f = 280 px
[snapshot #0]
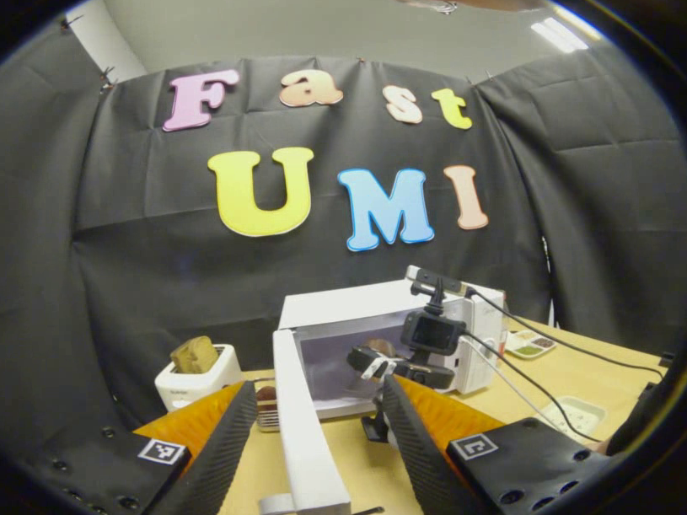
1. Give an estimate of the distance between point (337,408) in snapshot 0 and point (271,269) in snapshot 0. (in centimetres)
It's about 50.1 cm.
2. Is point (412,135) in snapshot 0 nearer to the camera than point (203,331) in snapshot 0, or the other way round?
Point (203,331) in snapshot 0 is closest.
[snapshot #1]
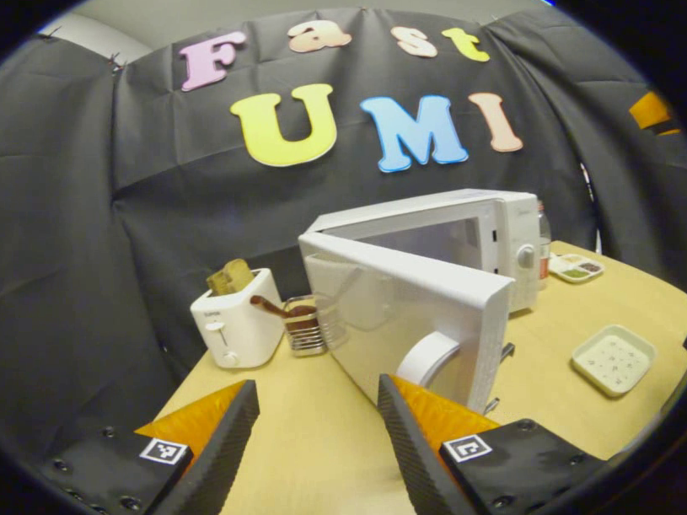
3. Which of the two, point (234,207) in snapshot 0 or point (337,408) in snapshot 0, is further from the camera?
The farther one is point (234,207) in snapshot 0.
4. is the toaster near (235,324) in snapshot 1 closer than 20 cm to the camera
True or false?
False.
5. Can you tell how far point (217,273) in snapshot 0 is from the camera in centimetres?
Roughly 74.1 cm from the viewpoint.
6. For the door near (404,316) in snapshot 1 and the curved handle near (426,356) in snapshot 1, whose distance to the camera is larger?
The door, I'd say.
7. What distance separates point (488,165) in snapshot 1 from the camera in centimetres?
88.0 cm, roughly.
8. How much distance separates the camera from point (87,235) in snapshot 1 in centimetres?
53.3 cm.
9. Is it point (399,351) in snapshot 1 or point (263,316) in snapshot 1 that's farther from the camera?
Farther: point (263,316) in snapshot 1
